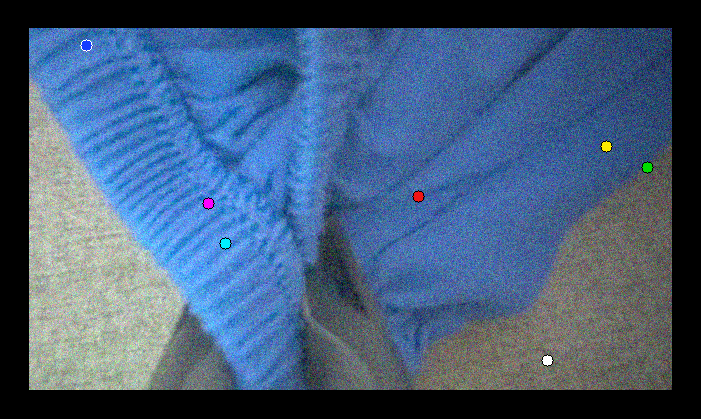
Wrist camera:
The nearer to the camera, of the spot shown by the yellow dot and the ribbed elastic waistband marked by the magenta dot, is the ribbed elastic waistband marked by the magenta dot.
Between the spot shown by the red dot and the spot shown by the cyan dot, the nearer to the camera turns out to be the spot shown by the cyan dot.
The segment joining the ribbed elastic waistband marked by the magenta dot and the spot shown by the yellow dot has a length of nine centimetres.
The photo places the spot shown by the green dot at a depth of fifteen centimetres.
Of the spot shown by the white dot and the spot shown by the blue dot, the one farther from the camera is the spot shown by the white dot.
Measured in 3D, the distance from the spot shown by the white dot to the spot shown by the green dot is six centimetres.
